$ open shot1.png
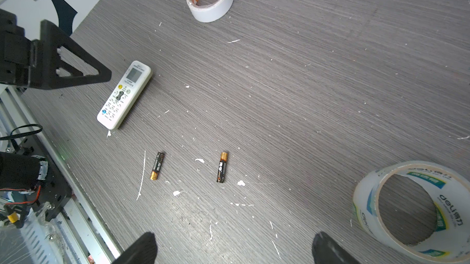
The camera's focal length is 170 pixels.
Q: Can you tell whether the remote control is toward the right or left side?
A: left
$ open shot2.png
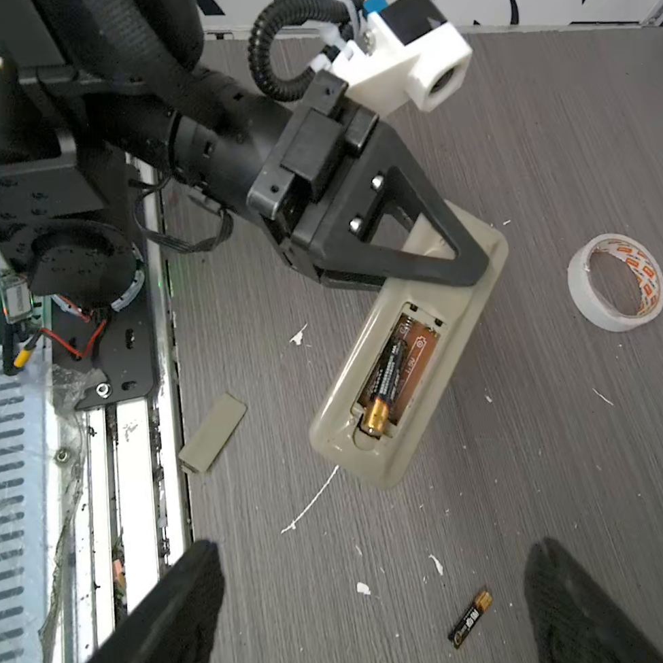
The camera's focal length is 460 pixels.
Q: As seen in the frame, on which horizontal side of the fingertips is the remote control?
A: right
